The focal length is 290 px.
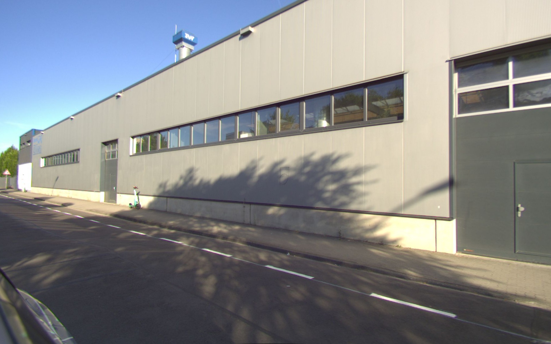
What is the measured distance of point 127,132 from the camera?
59.2 ft

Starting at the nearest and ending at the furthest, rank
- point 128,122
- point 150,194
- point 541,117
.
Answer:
point 541,117 < point 150,194 < point 128,122

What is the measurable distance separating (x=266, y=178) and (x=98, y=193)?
1684 cm

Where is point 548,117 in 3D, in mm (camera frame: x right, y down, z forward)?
(5373, -1015, 5544)

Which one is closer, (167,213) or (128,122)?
(167,213)

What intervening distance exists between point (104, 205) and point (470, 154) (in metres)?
18.0

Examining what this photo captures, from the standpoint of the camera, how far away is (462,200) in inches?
253

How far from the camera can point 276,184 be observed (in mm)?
9669

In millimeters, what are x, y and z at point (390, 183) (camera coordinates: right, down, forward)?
(3002, 303, 7189)

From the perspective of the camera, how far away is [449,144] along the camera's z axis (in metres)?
6.38

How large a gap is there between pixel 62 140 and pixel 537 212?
34.4 meters

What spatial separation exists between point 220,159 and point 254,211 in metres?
2.69

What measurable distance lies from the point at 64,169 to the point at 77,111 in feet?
19.6

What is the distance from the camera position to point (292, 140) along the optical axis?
9.27m

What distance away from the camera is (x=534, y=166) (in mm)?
5692

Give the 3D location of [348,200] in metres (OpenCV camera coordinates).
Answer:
(2.15, 0.79, 7.92)

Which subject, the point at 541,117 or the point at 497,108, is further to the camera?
the point at 497,108

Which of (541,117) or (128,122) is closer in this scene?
(541,117)

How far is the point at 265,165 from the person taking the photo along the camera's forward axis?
10.0 m

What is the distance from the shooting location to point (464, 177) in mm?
6381

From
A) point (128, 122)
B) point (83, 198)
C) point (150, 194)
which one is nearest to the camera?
point (150, 194)

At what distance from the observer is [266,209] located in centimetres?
992

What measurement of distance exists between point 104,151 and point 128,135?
189 inches
